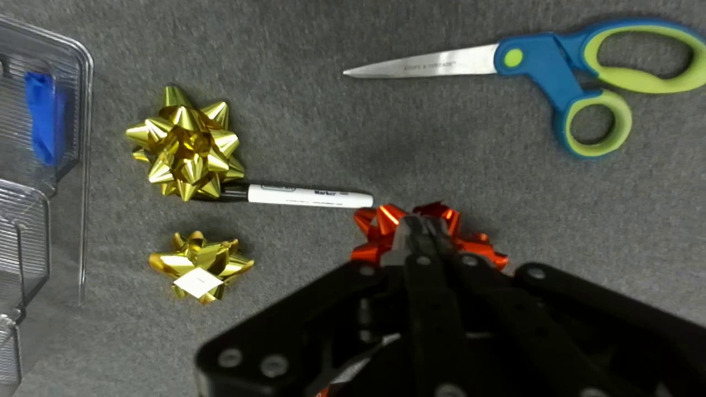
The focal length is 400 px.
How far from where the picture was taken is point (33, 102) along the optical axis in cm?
23.2

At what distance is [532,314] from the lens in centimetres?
9.5

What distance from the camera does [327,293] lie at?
0.11m

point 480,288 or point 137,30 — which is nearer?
point 480,288

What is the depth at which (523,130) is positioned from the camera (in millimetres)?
260

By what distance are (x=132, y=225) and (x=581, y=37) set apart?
319 millimetres

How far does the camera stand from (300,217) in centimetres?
30.0

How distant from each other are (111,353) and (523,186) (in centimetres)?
39.6

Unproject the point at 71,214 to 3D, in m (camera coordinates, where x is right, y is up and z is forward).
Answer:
(-0.206, -0.010, 0.297)

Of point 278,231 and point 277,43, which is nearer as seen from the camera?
point 277,43

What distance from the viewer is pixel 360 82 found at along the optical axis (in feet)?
0.80

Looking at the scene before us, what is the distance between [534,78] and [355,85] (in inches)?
4.07

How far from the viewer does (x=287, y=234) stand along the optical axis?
30.8 cm

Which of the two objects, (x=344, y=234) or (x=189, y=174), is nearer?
(x=189, y=174)

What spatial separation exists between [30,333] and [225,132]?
11.62 inches

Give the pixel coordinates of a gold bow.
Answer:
[187, 145]

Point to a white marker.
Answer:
[311,197]

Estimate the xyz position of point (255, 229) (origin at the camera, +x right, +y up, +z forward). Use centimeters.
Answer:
(-7.3, -2.1, 30.6)

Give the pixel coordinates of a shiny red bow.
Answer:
[378,248]

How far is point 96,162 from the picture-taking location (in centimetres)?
27.4
